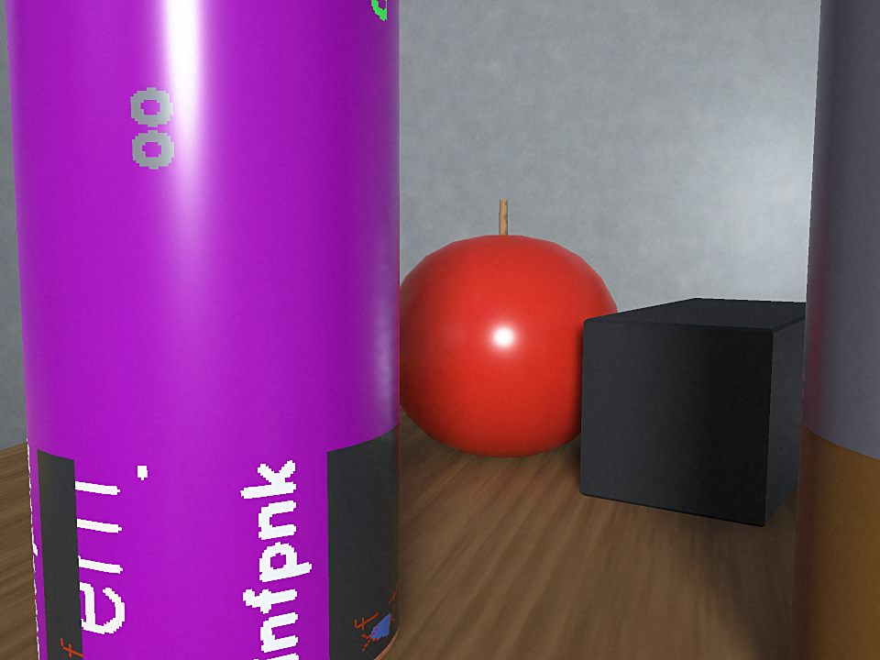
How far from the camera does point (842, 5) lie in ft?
0.314

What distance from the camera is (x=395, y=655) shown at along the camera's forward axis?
0.129 meters

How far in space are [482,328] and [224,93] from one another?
0.419 feet

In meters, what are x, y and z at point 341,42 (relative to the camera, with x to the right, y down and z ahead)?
(-0.012, -0.036, 0.104)

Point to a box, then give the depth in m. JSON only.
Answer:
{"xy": [694, 407], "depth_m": 0.192}

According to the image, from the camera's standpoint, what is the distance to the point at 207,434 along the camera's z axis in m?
0.100

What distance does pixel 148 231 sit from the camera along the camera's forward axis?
0.097 metres

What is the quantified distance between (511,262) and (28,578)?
0.133 m

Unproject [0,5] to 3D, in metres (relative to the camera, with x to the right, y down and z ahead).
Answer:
(-1.968, -1.451, 3.764)

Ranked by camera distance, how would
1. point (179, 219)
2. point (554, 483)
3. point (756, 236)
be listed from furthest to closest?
point (756, 236)
point (554, 483)
point (179, 219)

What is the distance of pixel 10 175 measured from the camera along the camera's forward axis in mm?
3841

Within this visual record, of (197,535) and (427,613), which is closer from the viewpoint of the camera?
(197,535)

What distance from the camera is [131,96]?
96 millimetres

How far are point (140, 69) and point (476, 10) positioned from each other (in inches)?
126.38

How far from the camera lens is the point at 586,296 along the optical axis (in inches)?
8.87

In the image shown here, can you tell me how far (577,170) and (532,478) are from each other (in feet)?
9.552

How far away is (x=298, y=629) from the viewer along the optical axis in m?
0.107

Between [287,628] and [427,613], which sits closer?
[287,628]
